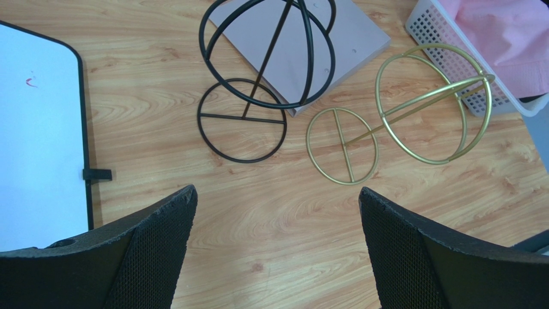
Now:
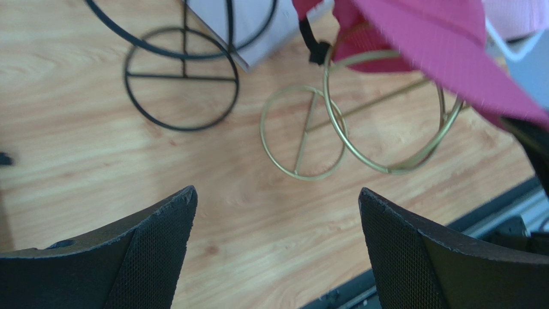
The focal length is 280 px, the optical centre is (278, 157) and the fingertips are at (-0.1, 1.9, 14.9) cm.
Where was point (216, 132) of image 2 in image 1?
[266, 165]
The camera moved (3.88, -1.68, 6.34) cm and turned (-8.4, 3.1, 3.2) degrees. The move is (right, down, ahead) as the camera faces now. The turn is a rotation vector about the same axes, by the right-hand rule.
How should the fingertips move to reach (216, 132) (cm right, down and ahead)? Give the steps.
In image 1: (266, 165)
Lens distortion: small
With the camera's turn undone = (266, 165) rotated by (8.4, -3.1, -3.2) degrees = (250, 125)
Parallax in x = 250 - 216 = 34 px
Pixels from centre = 250 - 278 = -28 px
Depth = (focal length * move right - pixels from centre * move ahead) / parallax = (280 * 3.88 - (-28) * 6.34) / 34 = (1086.4 - (-177.52)) / 34 = 1263.92 / 34 = 37.2 cm
Right of the camera = (x - centre x) * depth / focal length = (216 - 278) * 37.2 / 280 = -8.2 cm
Down from the camera = (y - centre y) * depth / focal length = (132 - 157) * 37.2 / 280 = -3.3 cm
Offset = (right, down, depth) - fingertips = (-8.2, -3.3, 37.2) - (-0.1, 1.9, 14.9) = (-8.1, -5.2, 22.3) cm
Between the fingers? no
